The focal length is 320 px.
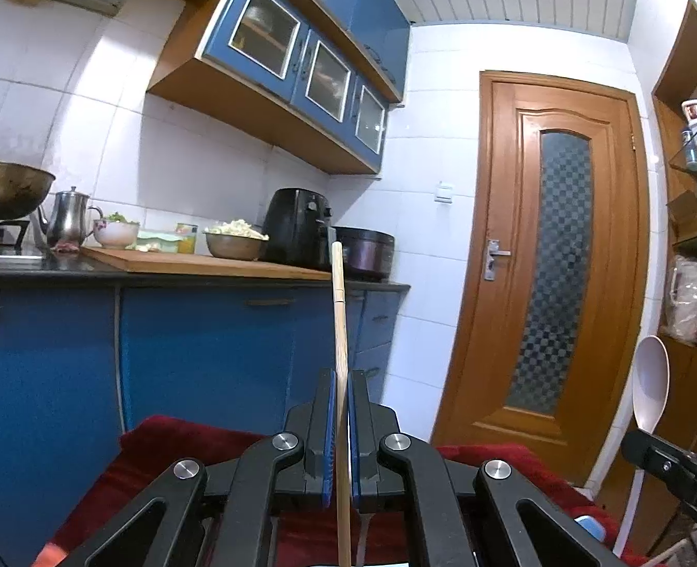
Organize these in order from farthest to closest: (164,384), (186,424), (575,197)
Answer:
1. (575,197)
2. (164,384)
3. (186,424)

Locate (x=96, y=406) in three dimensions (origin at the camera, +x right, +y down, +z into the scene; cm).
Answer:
(-40.0, 19.0, 36.3)

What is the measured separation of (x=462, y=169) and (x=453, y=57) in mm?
697

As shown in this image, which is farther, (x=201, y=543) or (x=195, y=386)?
(x=195, y=386)

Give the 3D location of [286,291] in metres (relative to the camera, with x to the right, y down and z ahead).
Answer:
(-0.149, 0.018, 0.761)

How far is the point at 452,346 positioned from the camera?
1369 mm

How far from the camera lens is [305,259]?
1099 mm

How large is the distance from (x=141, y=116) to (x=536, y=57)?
1796 mm

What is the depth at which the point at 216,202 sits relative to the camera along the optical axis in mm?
1094

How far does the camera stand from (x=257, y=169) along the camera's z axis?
123.7 cm

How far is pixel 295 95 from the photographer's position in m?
0.914

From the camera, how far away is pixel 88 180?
0.651m

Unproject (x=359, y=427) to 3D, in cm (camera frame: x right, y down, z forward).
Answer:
(0.3, 3.9, 8.1)

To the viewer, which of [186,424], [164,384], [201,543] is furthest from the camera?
[164,384]

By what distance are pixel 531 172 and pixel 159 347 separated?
4.895 ft

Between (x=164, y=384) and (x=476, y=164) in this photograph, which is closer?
(x=164, y=384)

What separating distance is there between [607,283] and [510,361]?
568mm

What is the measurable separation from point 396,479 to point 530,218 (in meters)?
1.432

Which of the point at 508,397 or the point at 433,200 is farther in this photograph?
the point at 433,200

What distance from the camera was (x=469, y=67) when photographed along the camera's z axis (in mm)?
1318

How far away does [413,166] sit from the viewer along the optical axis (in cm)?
147.1

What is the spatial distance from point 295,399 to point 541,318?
105.3 cm

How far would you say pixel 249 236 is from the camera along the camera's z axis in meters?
0.872
